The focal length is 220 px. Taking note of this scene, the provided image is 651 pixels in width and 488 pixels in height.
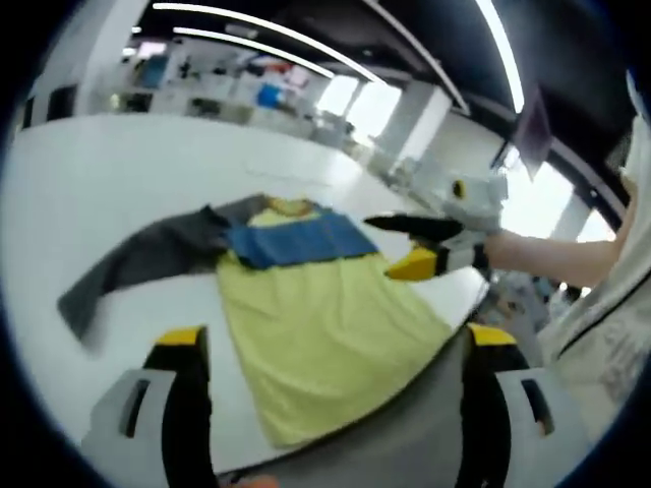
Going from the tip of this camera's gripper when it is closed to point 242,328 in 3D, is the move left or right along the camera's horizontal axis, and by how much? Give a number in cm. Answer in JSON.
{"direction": "left", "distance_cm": 10.0}

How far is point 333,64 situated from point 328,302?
747.7 centimetres

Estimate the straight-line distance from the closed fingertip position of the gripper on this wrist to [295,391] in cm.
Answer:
12.6

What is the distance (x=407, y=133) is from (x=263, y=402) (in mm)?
4705

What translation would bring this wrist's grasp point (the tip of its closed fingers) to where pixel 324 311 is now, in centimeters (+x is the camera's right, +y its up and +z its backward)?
(-1.0, -5.1, -16.5)

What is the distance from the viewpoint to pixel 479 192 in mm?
209

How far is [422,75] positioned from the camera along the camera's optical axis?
326.2 cm

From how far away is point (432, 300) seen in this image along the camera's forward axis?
1.431ft

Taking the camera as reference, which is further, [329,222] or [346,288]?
[329,222]

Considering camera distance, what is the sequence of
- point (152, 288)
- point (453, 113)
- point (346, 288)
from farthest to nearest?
point (453, 113), point (346, 288), point (152, 288)

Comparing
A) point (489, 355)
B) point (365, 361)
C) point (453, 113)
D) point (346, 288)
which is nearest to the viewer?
point (489, 355)

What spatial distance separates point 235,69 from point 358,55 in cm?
413.4

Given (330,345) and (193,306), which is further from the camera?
(330,345)

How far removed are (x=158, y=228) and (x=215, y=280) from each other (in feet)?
0.412

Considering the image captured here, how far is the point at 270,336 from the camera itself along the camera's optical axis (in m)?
0.221

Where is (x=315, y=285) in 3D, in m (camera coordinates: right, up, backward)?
(-0.028, -0.071, -0.323)

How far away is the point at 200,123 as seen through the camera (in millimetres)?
719

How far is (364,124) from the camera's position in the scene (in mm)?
5370

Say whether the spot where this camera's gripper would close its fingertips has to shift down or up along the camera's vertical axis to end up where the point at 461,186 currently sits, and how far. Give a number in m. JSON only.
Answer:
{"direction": "up", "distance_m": 0.113}

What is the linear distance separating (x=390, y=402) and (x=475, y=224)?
0.244 m

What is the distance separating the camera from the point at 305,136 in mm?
2466

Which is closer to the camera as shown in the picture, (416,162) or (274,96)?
(274,96)

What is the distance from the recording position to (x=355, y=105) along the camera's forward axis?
5547 mm

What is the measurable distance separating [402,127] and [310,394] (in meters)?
4.817

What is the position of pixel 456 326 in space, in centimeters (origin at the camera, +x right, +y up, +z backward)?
(26.6, -19.3, -38.9)

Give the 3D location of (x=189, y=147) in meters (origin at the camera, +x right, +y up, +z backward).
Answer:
(-0.430, 0.269, -0.498)

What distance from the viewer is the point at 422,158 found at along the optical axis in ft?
14.826
